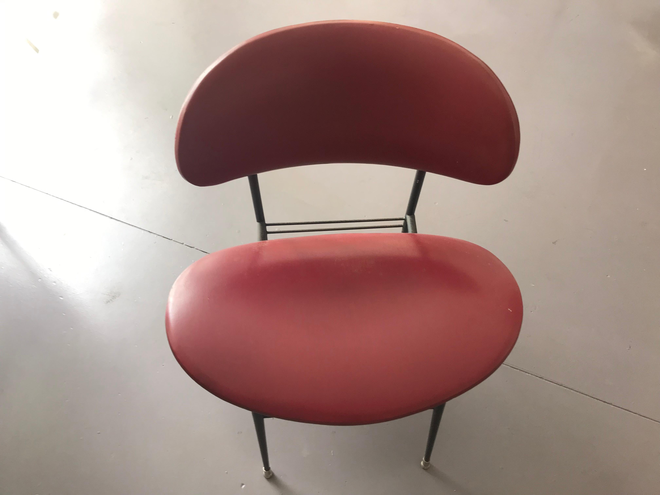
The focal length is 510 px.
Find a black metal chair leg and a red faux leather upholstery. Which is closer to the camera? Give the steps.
Black metal chair leg: at (262, 443), depth ≈ 86.1 cm
Red faux leather upholstery: at (343, 323), depth ≈ 69.9 cm
Depths: 69.9 < 86.1
Answer: red faux leather upholstery
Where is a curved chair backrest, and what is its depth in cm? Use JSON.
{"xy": [347, 105], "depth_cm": 74.4}
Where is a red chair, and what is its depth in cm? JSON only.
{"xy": [344, 281], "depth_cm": 75.0}
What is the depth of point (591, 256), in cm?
119.2
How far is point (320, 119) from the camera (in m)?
0.750
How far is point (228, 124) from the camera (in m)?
0.718
